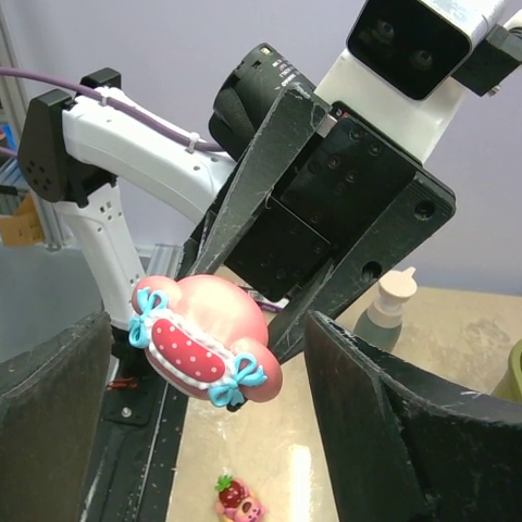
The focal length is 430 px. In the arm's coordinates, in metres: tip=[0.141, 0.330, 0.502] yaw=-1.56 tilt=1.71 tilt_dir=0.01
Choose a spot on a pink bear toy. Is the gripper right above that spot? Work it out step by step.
Pink bear toy: pixel (199, 328)
Spot straight below the gripper: (205, 319)
Gap right in the picture ≈ -0.002 m
Gap up in the picture ≈ -0.016 m
Picture right, in the arm's axes = (cos(yaw), sin(yaw)) = (cos(-1.56), sin(-1.56)) = (0.011, -1.000)
Picture up, in the arm's axes = (-sin(yaw), cos(yaw)) = (1.000, 0.011)
Move = gap right × picture right + gap up × picture up = -0.002 × (0.011, -1.000) + (-0.016) × (1.000, 0.011) = (-0.016, 0.002) m
Target = tip + move = (0.141, 0.330) + (-0.016, 0.002) = (0.125, 0.332) m
Length of the move = √((-0.016)² + 0.002²) = 0.016 m
Lined up (within 0.02 m)? 0.016 < 0.02, so yes
